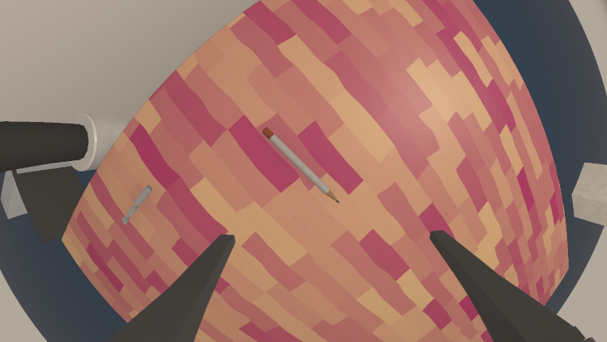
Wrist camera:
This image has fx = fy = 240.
<question>Tell me the sideways offset of the pen relative to the end effector. Use cm.</question>
<answer>2.5 to the left</answer>
<question>In order to align with the drill bit, should the arm translate left or right?</question>
<answer>left</answer>
<question>Where does pixel (219,304) sit relative to the end effector, in its frame, along all three axes? Use cm.</question>
<answer>14.7 to the left / 22.3 down / 14.2 forward</answer>
<question>Horizontally speaking, is pixel (222,214) right of the tool tip? Write 1 for yes and 0 for no.</question>
<answer>0</answer>
<question>How far ahead along the tool axis is the drill bit from the TCP? Use cm. Leave out the unit.</question>
<answer>15.3</answer>
